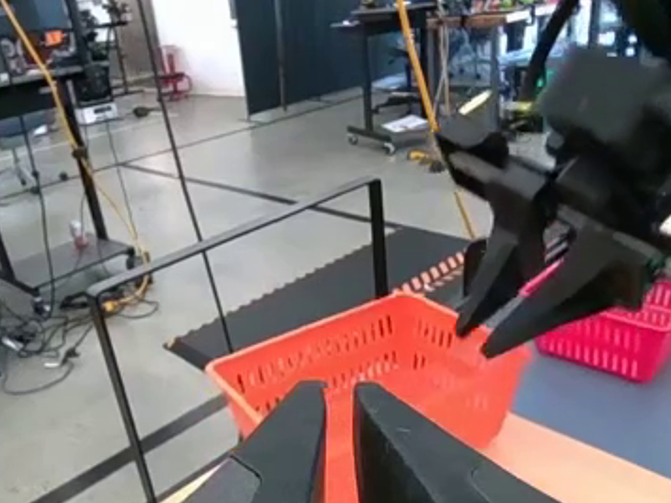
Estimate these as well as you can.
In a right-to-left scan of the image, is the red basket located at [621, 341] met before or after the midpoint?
before
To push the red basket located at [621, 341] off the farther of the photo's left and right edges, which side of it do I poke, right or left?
right
